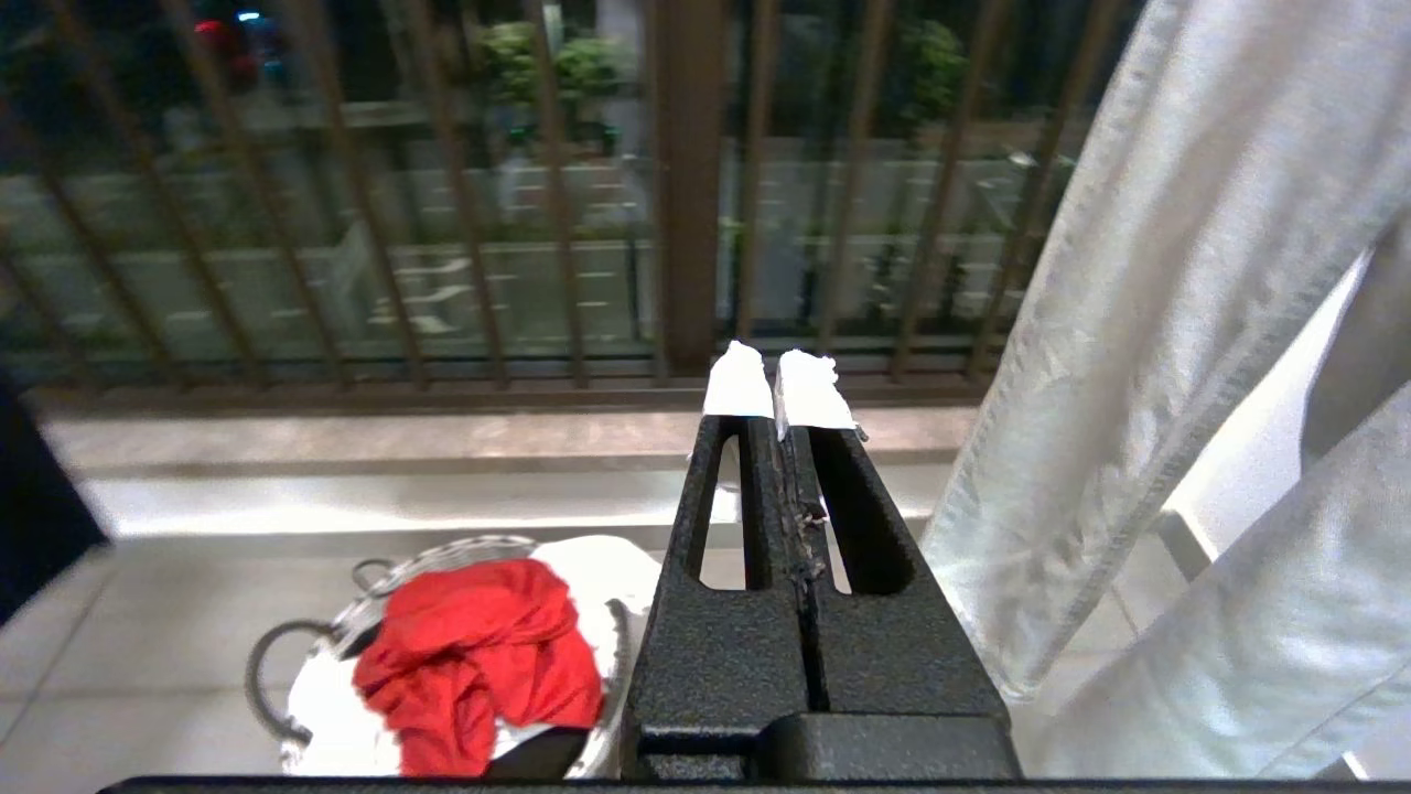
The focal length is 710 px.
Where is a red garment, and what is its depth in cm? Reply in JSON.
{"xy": [477, 654], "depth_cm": 71.0}
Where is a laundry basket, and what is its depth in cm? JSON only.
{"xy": [345, 635], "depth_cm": 84.0}
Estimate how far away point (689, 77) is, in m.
0.81
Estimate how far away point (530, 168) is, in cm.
90.7
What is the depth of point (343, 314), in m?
1.06
